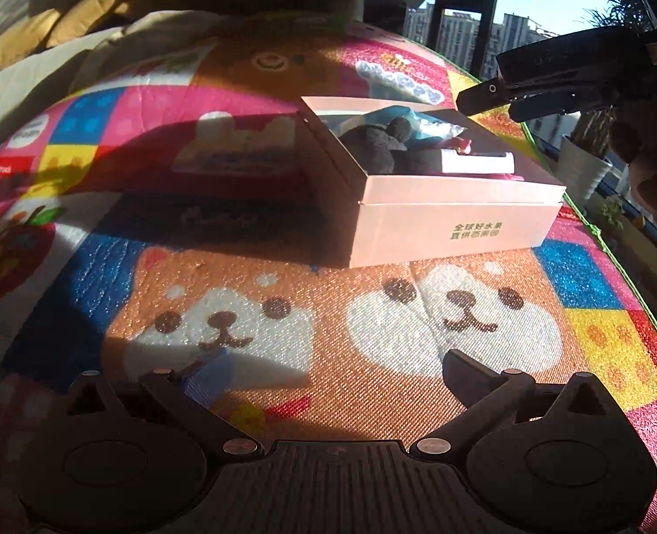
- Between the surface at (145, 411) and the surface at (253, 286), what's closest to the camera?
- The surface at (145, 411).
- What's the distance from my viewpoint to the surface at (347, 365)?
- 164mm.
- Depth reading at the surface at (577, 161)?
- 1243mm.
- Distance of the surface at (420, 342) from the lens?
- 178mm.
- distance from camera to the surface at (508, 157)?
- 221mm.
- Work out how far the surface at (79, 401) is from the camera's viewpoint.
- 69mm.
